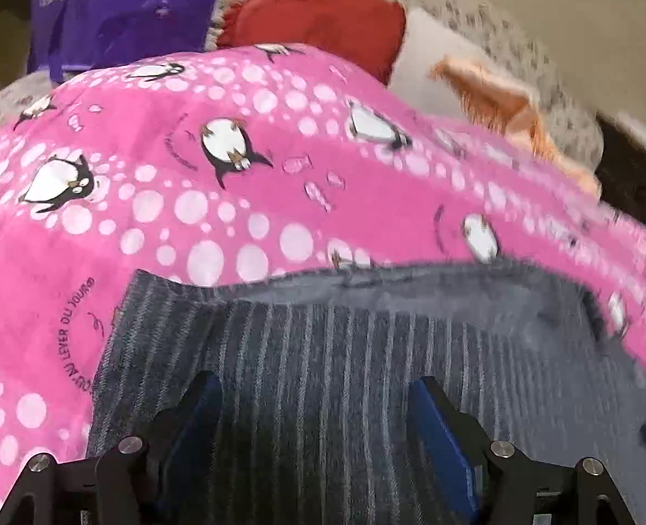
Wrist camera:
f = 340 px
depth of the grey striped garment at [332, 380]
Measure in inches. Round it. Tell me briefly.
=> I'd estimate 5 in.
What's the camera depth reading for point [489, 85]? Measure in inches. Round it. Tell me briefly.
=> Roughly 22 in.
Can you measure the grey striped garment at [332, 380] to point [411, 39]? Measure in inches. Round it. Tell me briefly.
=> Looks like 31 in.
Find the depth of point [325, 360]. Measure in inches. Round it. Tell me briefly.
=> 5 in, roughly.
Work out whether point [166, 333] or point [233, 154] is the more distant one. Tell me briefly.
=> It's point [233, 154].
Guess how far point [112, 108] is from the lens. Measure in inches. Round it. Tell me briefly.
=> 8 in.
